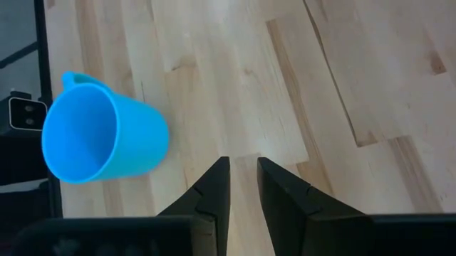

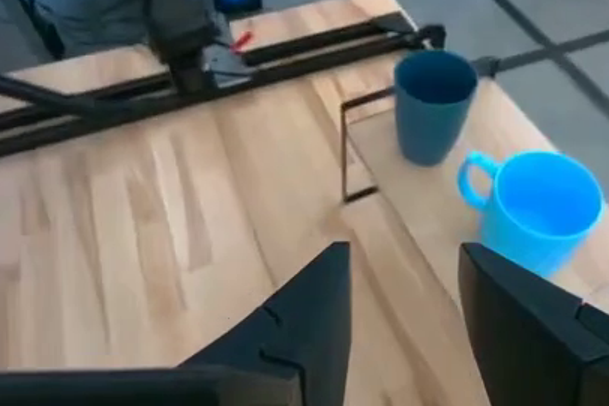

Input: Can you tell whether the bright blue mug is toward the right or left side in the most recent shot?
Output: right
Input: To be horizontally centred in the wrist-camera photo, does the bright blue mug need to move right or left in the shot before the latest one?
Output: right
